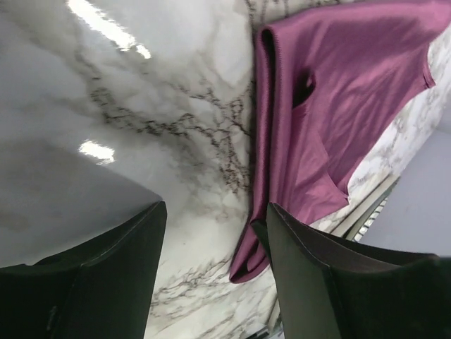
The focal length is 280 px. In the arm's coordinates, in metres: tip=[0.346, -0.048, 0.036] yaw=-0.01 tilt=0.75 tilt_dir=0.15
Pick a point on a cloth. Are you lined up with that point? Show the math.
Cloth: pixel (340, 67)
Going straight down, the gripper lands at: (191, 186)
Offset right in the picture ≈ 0.133 m
Offset up in the picture ≈ 0.035 m
Picture right, in the arm's axes = (cos(yaw), sin(yaw)) = (cos(-0.01), sin(-0.01)) = (1.000, -0.010)
Picture up, in the arm's axes = (-sin(yaw), cos(yaw)) = (0.010, 1.000)
Move = offset right × picture right + offset up × picture up = 0.133 × (1.000, -0.010) + 0.035 × (0.010, 1.000) = (0.133, 0.034) m
Goal = tip + move = (0.346, -0.048) + (0.133, 0.034) = (0.479, -0.014) m
Distance to move = √(0.133² + 0.034²) = 0.137 m
Lined up (within 0.02 m)? 0.137 ≥ 0.02, so no
